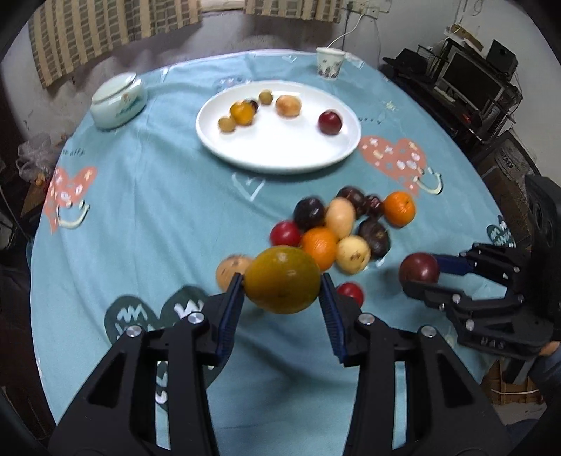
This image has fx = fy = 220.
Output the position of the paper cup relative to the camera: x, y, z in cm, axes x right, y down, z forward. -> (11.9, -38.3, 40.2)
